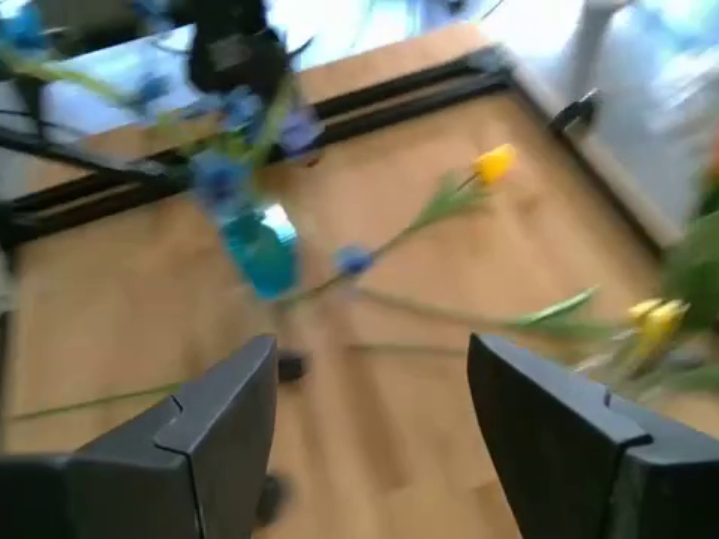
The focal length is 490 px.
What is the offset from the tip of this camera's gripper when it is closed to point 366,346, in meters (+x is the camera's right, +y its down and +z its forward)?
(0.002, 0.064, 0.410)

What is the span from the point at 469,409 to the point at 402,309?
128 mm

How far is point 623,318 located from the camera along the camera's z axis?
51.0 cm

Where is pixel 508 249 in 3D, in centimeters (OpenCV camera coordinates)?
(17.1, -2.3, 56.8)

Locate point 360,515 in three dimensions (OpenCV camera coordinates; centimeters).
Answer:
(0.0, 22.0, 43.2)

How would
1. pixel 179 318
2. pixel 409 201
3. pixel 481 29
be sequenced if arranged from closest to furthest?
pixel 179 318, pixel 409 201, pixel 481 29

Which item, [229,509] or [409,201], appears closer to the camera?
[229,509]

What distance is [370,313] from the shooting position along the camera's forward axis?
54.1cm

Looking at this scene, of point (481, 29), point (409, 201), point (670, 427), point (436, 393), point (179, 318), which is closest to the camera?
point (670, 427)

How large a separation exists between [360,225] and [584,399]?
1.772ft

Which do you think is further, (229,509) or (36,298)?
(36,298)

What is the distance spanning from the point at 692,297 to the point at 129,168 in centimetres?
60.5

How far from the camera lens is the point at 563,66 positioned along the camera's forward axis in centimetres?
72.7

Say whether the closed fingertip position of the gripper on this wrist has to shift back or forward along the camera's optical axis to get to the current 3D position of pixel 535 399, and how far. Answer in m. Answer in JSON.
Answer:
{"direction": "back", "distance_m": 0.031}

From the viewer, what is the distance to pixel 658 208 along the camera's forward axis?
1.889 feet

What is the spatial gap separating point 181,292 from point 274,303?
0.120 m

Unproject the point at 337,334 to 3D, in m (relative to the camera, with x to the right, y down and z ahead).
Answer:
(-0.024, 0.071, 0.531)

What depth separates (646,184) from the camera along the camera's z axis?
59.8cm

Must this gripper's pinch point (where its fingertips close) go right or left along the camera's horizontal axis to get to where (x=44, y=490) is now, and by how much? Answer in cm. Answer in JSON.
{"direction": "left", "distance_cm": 2.7}

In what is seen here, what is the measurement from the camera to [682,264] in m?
0.283

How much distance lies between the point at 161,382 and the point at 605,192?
1.838ft

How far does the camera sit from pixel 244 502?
79 mm

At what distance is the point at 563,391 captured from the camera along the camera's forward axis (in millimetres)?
77

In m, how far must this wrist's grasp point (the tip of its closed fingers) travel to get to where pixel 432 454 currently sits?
0.384

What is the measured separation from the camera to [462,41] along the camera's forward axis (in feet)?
2.542

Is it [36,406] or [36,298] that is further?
[36,298]

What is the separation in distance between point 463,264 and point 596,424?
506 millimetres
